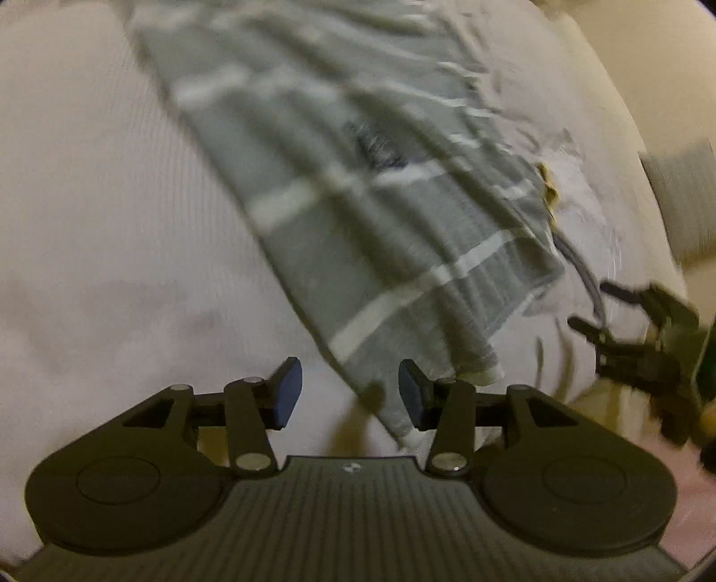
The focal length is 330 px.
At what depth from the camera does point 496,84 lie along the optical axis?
44.5 cm

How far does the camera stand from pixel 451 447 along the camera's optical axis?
0.064 meters

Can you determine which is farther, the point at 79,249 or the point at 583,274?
the point at 583,274

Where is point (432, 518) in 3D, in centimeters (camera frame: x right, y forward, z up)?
(1.3, 4.5, -3.8)

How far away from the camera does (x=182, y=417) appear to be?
0.240ft

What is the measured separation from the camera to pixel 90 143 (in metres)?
0.118

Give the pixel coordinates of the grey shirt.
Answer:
[358, 216]

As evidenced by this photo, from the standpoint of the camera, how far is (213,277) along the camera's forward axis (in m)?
0.148

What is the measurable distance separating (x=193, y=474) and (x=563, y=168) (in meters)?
0.642

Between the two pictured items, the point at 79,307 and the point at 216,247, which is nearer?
the point at 79,307

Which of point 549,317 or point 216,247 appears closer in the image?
point 216,247

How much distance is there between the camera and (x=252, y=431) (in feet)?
0.233

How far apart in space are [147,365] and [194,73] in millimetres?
166

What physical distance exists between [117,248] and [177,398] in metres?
0.086

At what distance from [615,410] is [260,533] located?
1062 mm

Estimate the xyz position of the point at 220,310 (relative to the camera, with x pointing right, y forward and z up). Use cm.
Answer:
(-6.0, 14.7, -1.0)

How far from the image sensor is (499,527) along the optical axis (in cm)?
4.1

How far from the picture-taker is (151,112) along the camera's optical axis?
0.139 meters
